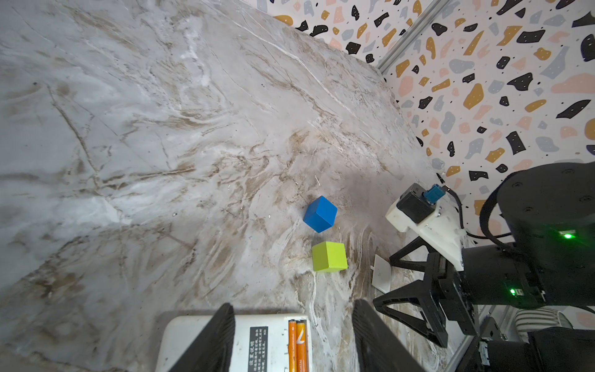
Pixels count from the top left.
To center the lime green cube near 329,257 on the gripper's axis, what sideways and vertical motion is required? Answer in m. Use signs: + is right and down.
[0.045, 0.084]
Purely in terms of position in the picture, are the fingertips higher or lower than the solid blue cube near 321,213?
lower
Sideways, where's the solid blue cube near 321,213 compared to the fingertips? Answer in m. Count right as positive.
0.038
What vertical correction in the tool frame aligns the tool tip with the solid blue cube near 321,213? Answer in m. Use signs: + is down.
0.052
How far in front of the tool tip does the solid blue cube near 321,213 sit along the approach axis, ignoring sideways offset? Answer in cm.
16.7
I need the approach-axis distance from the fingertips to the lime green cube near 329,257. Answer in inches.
5.0
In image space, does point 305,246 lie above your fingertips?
yes
